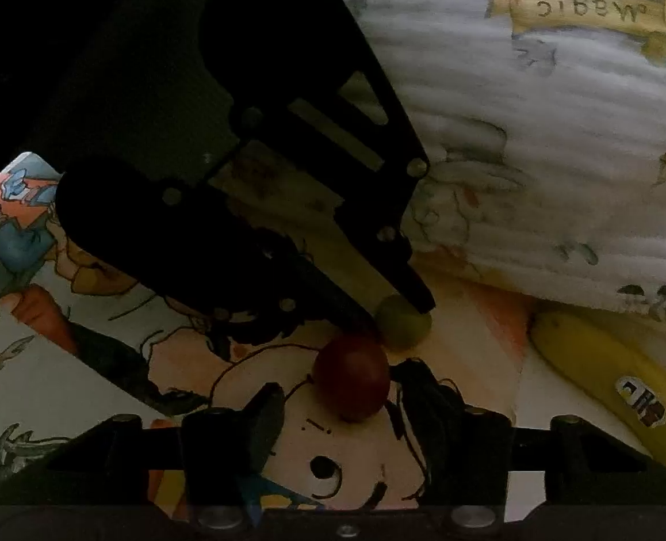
range to the surface at (622, 58) ... 10.8 cm
the red apple at pixel (352, 374) depth value ... 15.7 cm
the surface at (634, 124) depth estimate ... 12.0 cm
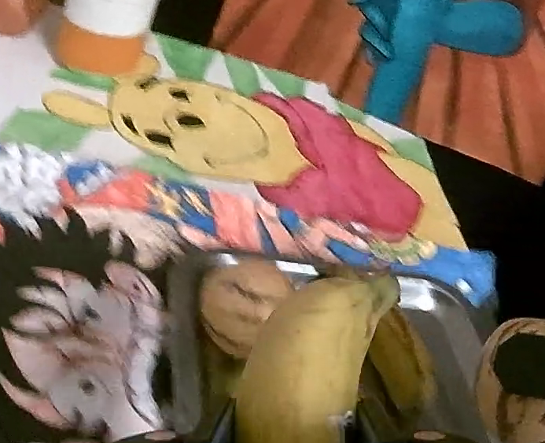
range to the metal tray at pixel (447, 311) ... 38.0 cm
the yellow banana at pixel (301, 394) depth value ... 12.4 cm
the small red fruit at pixel (12, 5) depth estimate ... 46.1 cm
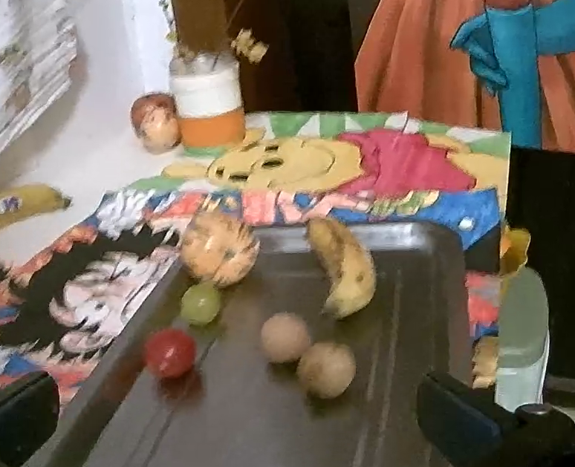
range to the surface at (173, 420) ... 27.7 cm
the surface at (356, 305) depth value ... 32.6 cm
the metal tray at pixel (275, 443) depth estimate ... 25.7 cm
